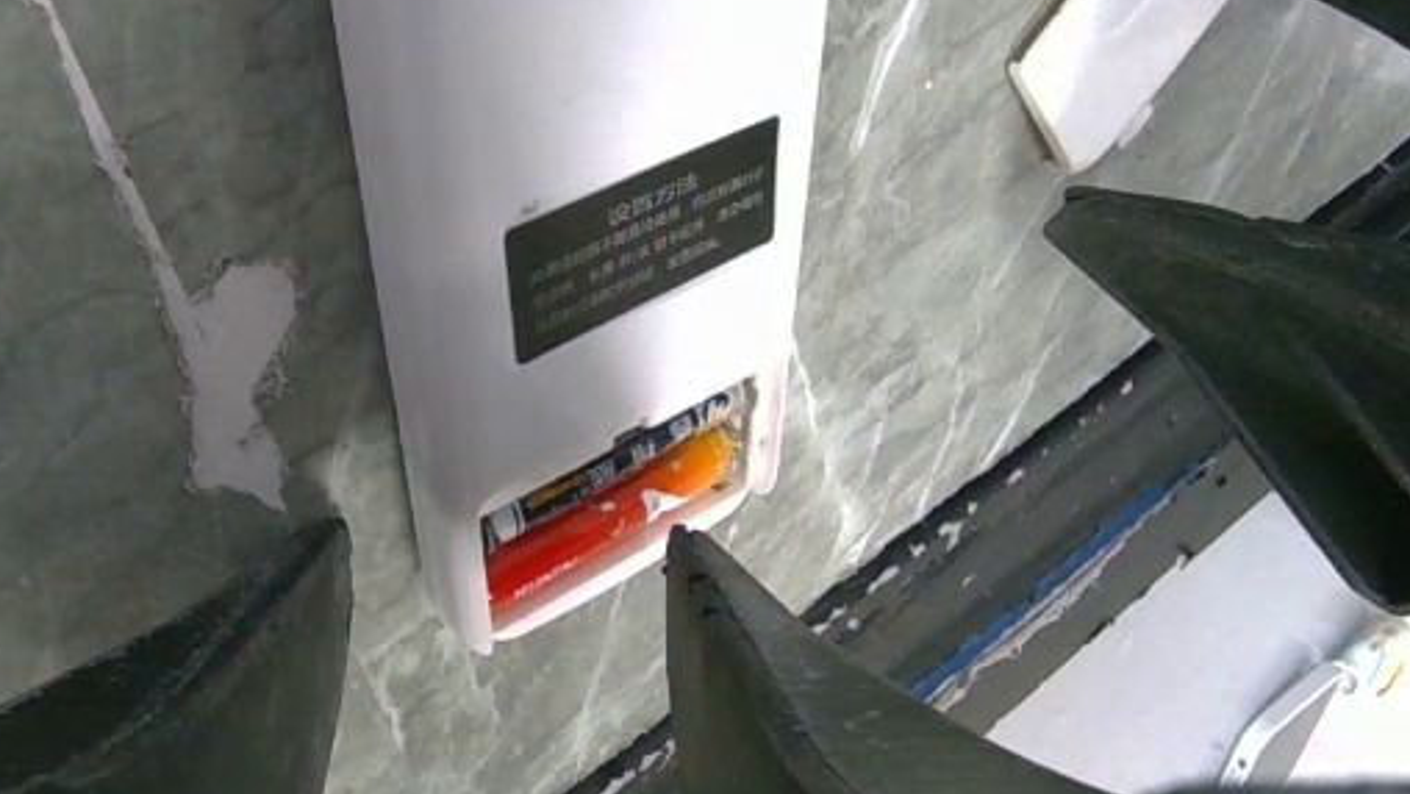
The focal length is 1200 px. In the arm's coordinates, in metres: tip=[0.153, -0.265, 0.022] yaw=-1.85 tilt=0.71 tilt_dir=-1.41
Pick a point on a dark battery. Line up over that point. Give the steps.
Dark battery: pixel (648, 442)
Going straight down, the gripper lands at: (496, 541)
Offset right in the image ≈ 0.023 m
Offset up in the image ≈ 0.006 m
Image right, in the arm's axes = (cos(yaw), sin(yaw)) = (cos(-1.85), sin(-1.85)) = (-0.276, -0.961)
Image up, in the arm's axes = (-sin(yaw), cos(yaw)) = (0.961, -0.276)
Move = offset right × image right + offset up × image up = 0.023 × (-0.276, -0.961) + 0.006 × (0.961, -0.276) = (-0.001, -0.024) m
New position = tip + move = (0.153, -0.265) + (-0.001, -0.024) = (0.152, -0.289) m
Length of the move = √((-0.001)² + (-0.024)²) = 0.024 m
Lined up already (within 0.02 m)? 0.024 ≥ 0.02, so no
